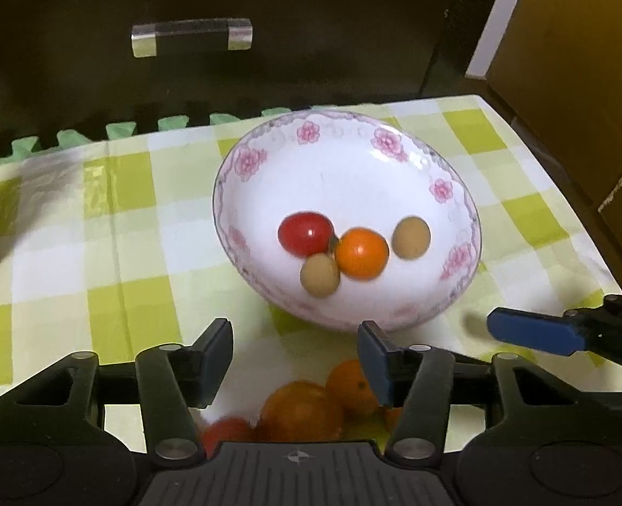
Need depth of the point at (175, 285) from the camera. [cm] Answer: It's about 24.4 cm away.
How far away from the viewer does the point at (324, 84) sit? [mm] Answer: I'd say 345 mm.
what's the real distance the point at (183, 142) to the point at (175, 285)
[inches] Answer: 5.0 in
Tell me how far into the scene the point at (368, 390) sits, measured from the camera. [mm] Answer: I'd estimate 206 mm.
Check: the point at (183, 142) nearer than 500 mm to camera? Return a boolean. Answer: True
